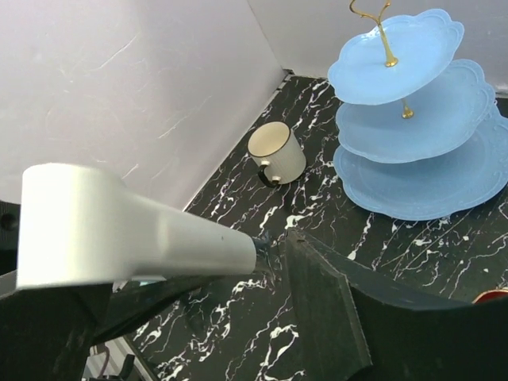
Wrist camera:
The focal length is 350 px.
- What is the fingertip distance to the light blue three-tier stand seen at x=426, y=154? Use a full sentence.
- The gap from the gripper tips to the light blue three-tier stand is around 0.407 metres.
